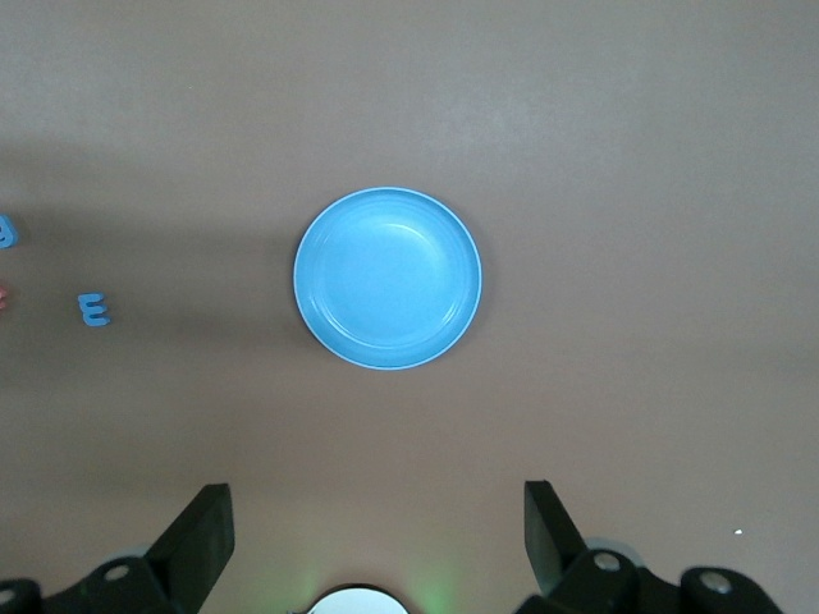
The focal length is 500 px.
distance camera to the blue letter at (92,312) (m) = 0.540
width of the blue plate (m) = 0.195
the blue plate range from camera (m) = 0.534
